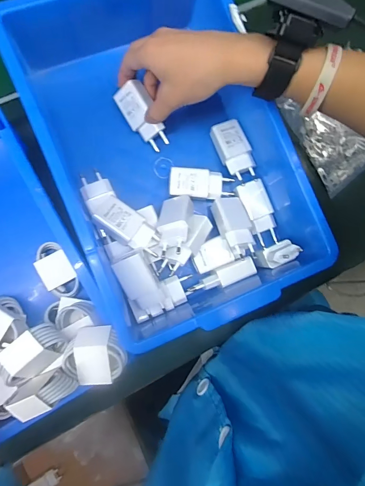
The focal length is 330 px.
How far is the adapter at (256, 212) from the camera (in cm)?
41.8
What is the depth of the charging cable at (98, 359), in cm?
32.0
